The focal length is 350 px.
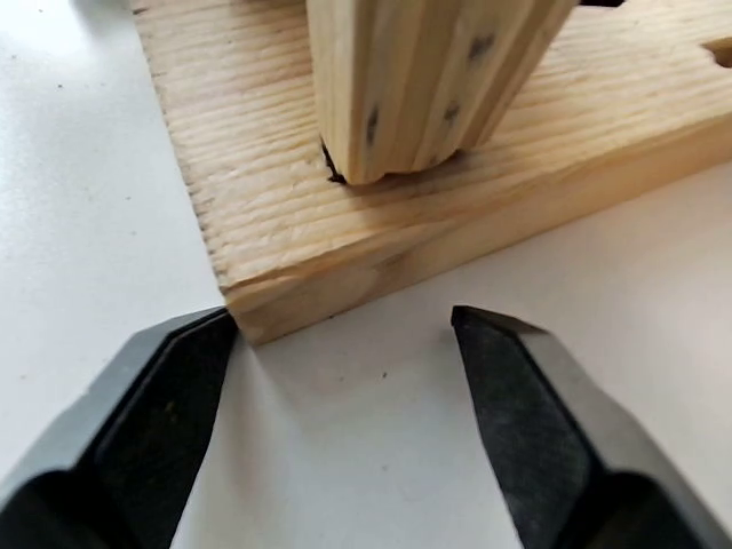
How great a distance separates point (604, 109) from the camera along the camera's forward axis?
0.311 feet

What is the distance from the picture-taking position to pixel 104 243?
0.103 metres

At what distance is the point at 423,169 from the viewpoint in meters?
0.081

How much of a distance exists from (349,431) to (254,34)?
0.114 metres

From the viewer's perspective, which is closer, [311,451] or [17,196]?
[311,451]

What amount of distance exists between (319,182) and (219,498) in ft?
0.249

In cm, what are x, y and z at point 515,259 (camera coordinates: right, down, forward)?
(5.2, -1.2, 11.3)

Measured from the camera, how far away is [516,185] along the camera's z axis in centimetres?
8.2

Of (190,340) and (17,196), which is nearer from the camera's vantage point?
(190,340)

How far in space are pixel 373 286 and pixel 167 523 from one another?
0.067 metres

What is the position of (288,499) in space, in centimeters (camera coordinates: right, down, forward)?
(-1.5, 4.7, 8.0)

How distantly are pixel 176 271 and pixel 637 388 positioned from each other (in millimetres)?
134

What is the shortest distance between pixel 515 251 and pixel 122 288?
4.70 inches

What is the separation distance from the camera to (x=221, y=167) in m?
0.081

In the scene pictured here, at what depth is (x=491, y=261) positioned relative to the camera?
112mm

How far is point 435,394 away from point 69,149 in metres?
0.142

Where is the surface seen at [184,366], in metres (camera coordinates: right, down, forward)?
(-0.035, 0.015, 0.071)

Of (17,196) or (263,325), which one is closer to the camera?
(263,325)

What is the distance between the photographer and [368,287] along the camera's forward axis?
0.093 metres

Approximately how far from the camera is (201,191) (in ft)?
0.256

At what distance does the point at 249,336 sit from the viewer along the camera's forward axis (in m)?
0.086
